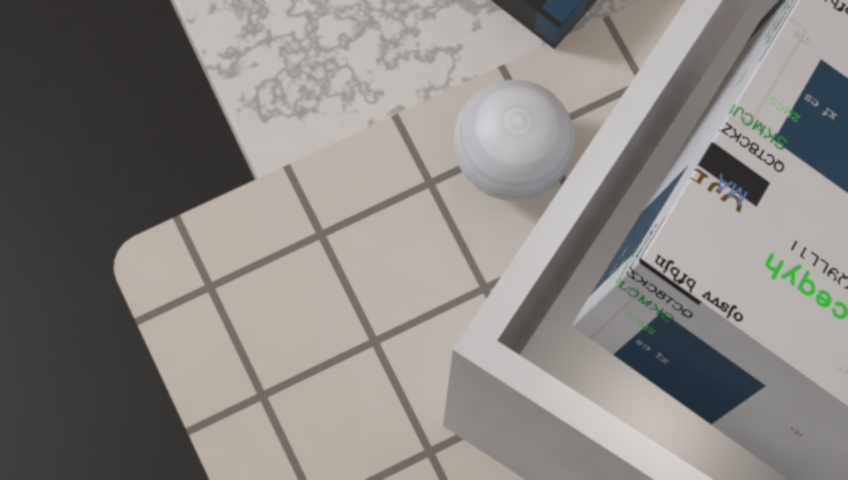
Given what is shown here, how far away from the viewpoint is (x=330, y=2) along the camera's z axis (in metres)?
0.90

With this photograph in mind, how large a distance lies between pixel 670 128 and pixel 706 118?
16.3 centimetres

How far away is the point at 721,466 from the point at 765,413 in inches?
7.22

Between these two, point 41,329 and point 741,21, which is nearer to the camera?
point 741,21

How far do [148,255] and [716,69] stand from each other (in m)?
0.29

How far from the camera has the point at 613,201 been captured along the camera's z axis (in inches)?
32.31

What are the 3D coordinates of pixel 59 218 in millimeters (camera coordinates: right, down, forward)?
(-355, -21, 1762)

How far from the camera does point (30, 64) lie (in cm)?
180.5

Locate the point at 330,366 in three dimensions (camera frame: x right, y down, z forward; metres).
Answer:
(-0.044, 0.059, 0.847)

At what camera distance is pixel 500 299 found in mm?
682

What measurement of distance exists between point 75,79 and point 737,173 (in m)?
1.25

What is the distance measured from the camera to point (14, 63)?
1.80 metres

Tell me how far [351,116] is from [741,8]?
7.62 inches

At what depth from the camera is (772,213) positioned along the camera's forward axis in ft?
2.13

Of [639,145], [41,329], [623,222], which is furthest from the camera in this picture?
[41,329]

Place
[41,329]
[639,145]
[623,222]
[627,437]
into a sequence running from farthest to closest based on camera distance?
[41,329] → [623,222] → [639,145] → [627,437]

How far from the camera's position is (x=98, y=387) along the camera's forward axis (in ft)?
5.64

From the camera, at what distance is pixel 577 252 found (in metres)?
0.80

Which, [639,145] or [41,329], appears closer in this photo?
[639,145]

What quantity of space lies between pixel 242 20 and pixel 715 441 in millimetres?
307

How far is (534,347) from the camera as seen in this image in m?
0.85

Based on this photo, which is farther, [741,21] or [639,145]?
[741,21]

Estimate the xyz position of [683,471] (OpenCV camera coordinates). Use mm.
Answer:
(95, 85, 665)
